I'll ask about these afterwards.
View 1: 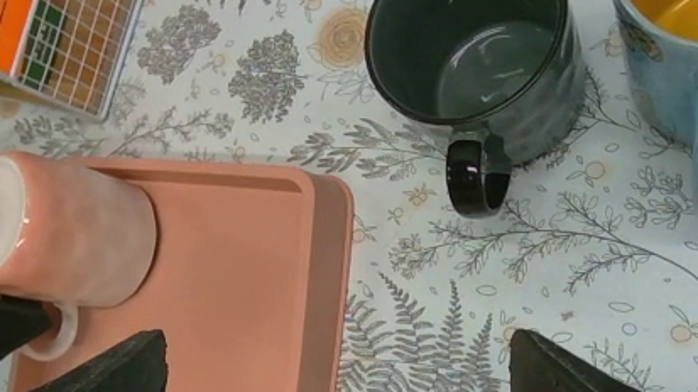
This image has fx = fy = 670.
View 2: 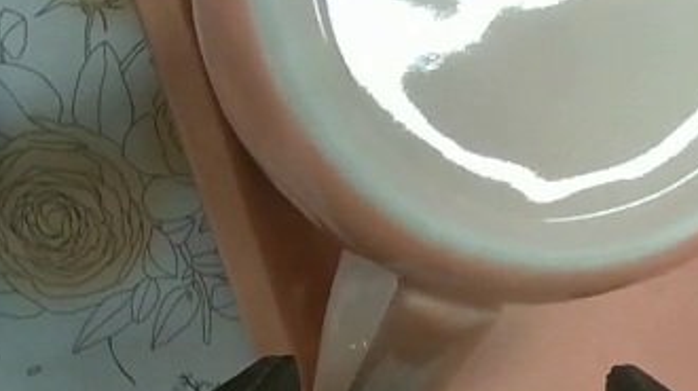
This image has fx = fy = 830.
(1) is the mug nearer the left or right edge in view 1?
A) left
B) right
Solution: B
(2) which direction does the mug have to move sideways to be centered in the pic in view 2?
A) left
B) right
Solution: A
